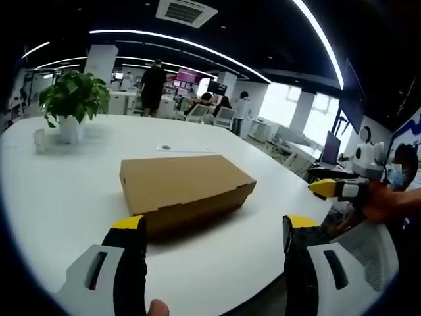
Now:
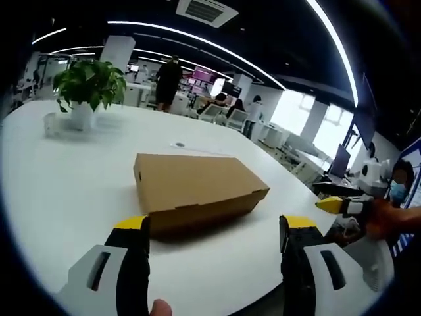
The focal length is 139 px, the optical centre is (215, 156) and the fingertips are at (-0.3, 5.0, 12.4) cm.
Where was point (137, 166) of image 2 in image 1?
[122, 173]
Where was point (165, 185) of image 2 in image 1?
[149, 187]
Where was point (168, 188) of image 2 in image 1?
[152, 190]
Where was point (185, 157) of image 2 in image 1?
[170, 158]
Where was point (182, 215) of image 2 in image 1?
[169, 215]
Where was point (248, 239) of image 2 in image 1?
[240, 235]
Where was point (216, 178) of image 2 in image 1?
[201, 176]
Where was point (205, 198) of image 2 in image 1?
[189, 196]
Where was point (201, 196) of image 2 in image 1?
[185, 195]
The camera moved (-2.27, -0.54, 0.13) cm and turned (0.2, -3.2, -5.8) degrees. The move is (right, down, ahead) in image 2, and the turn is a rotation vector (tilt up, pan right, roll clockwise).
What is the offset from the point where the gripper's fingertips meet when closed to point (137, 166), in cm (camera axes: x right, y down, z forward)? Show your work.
Same point in image 1: (122, 173)
Lens distortion: too large to triangulate
Estimated depth ≈ 23.8 cm
Right of the camera ≈ -15.0 cm
Down from the camera ≈ 2.0 cm
Offset = (right, down, depth) - fingertips = (-15.0, 2.0, 23.8) - (-0.3, 5.0, 12.4) = (-14.7, -3.0, 11.4) cm
Is that point where the fingertips would close? no
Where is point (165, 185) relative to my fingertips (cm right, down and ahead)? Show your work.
Same point in image 1: (149, 187)
Lens distortion: too large to triangulate
Estimated depth ≈ 22.0 cm
Right of the camera ≈ -8.4 cm
Down from the camera ≈ 4.9 cm
Offset = (right, down, depth) - fingertips = (-8.4, 4.9, 22.0) - (-0.3, 5.0, 12.4) = (-8.1, -0.1, 9.6) cm
Is that point where the fingertips would close? no
